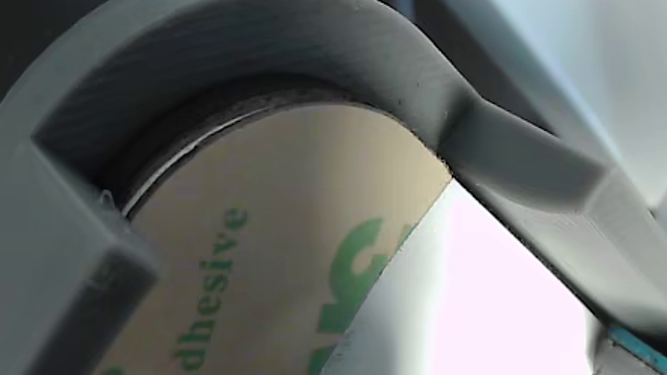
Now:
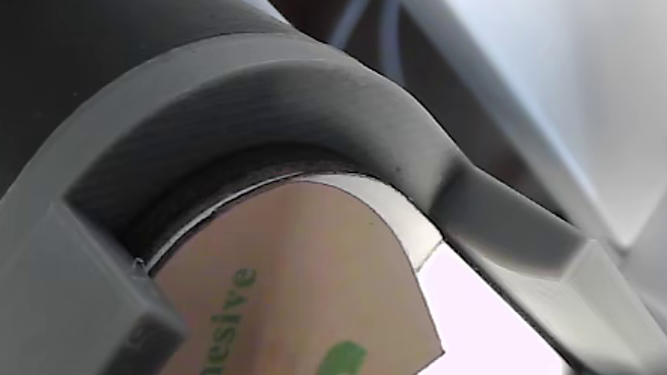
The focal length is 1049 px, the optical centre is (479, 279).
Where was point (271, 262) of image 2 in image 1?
[262, 201]
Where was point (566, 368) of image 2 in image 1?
[592, 321]
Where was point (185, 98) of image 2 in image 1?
[162, 26]
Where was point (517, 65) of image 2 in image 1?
[531, 22]
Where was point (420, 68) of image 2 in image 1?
[432, 28]
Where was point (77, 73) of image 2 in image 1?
[52, 14]
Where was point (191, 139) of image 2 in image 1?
[171, 70]
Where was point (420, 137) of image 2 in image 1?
[423, 68]
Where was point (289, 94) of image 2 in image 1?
[277, 20]
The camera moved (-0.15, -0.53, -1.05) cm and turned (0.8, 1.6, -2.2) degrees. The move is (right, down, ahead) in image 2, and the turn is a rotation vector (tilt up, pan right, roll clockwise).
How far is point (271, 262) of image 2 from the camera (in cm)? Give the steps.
Match in image 1: (262, 201)
Lens distortion: small
Corrected for the turn = (262, 201) rotated by (-0.8, -1.6, 2.2) degrees = (234, 206)
Parallax in y = 206 - 262 = -56 px
Pixels from centre = 206 - 279 = -73 px
Depth = (focal length × move down - pixels from centre × move ahead) / parallax = (1049 × (-0.53) - (-73) × (-1.05)) / (-56) = (-555.97 - 76.65) / (-56) = -632.62 / (-56) = 11.3 cm
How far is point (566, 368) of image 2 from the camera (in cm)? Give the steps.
Match in image 1: (592, 321)
Lens distortion: small
Corrected for the turn = (592, 321) rotated by (-0.8, -1.6, 2.2) degrees = (561, 339)
Parallax in y = 339 - 368 = -29 px
Pixels from centre = 339 - 279 = 60 px
Depth = (focal length × move down - pixels from centre × move ahead) / parallax = (1049 × (-0.53) - 60 × (-1.05)) / (-29) = (-555.97 - (-63)) / (-29) = -492.97 / (-29) = 17.0 cm
